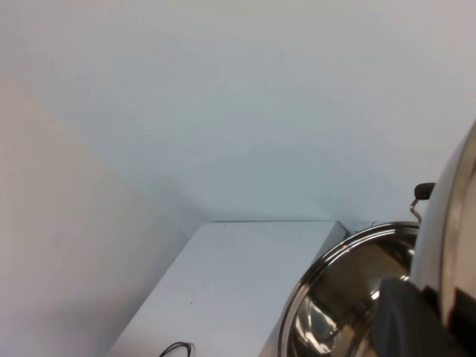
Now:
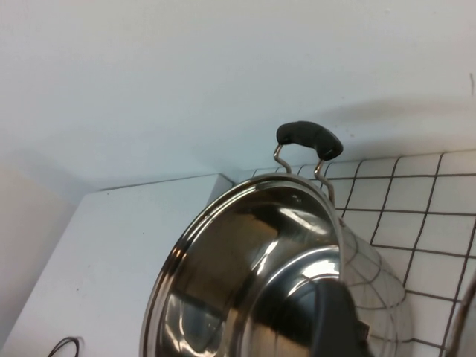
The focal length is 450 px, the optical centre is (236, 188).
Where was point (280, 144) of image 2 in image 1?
[417, 199]
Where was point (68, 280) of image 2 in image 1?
[182, 294]
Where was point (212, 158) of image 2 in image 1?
[335, 206]
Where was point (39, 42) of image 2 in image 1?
[220, 95]
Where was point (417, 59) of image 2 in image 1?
out of view
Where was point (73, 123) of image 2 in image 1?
[218, 161]
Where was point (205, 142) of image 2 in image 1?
[333, 191]
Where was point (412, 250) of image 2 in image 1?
out of view
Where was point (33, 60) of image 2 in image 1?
[208, 108]
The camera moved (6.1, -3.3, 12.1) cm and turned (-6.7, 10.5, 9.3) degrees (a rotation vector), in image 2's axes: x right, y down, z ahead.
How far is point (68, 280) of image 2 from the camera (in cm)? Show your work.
Same point in image 1: (182, 294)
Lens distortion: small
Without the rotation = (182, 294) rotated by (6.7, -10.5, -9.3) degrees = (112, 257)
Parallax in x = 112 − 68 = 44 px
Pixels from centre = 112 − 236 = -124 px
Depth = (focal length × move right − pixels from centre × move ahead) / parallax = (450 × 6.1 − (-124) × 12.1) / 44 = (2745 − (-1500.4)) / 44 = 4245.4 / 44 = 96.5 cm
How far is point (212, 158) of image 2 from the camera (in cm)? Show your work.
Same point in image 1: (335, 206)
Lens distortion: small
Without the rotation = (335, 206) rotated by (6.7, -10.5, -9.3) degrees = (249, 144)
Parallax in x = 249 − 212 = 37 px
Pixels from centre = 249 − 236 = 13 px
Depth = (focal length × move right − pixels from centre × move ahead) / parallax = (450 × 6.1 − 13 × 12.1) / 37 = (2745 − 157.3) / 37 = 2587.7 / 37 = 69.9 cm
